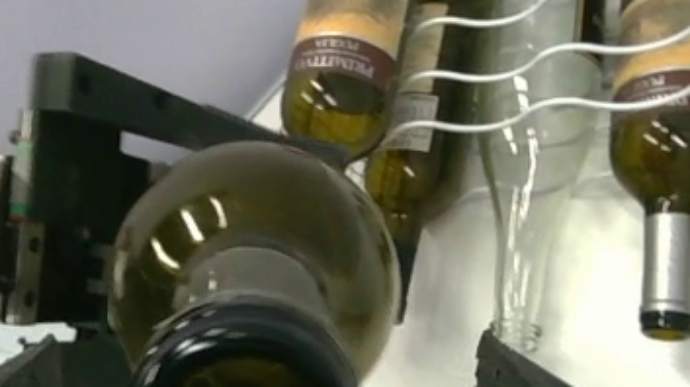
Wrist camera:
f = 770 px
In the photo, the label appears, relative to the wine bottle at (675, 155), more to the left.
Relative to the labelled bottle at (405, 172), the wine bottle at (675, 155) is on the right in the image.
Toward the label, the wine bottle at (675, 155) must move in the image in this vertical direction: up.
Vertical direction in the photo, the labelled bottle at (405, 172) to the label: up.
